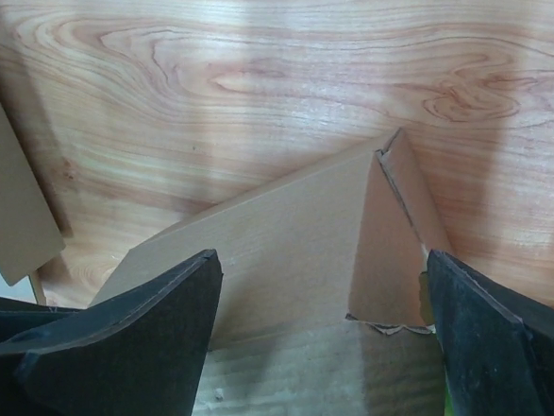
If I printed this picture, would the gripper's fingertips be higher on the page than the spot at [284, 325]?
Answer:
Yes.
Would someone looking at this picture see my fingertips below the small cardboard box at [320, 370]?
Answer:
No.
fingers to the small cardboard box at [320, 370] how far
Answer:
4.5 cm, roughly.
